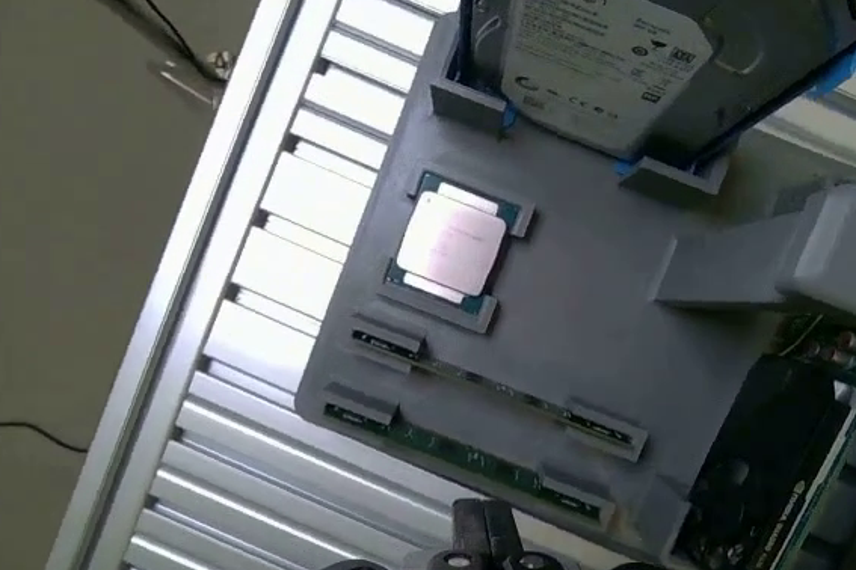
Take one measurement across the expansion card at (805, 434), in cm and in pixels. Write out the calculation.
Physical size ≈ 5.0 cm
Endpoints: (737, 400), (845, 455)
Apparent size = √((845 − 737)² + (455 − 400)²) = 121 px
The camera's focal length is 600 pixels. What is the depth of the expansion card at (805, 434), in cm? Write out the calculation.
Depth = focal length × physical size ÷ apparent size = 600 × 5.0 ÷ 121 = 24.8 cm
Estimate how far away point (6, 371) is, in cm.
121.7
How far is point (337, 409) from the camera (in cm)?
27.5
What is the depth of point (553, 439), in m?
0.29
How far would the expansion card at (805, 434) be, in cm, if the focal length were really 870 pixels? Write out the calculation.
Depth = focal length × physical size ÷ apparent size = 870 × 5.0 ÷ 121 = 36.0 cm
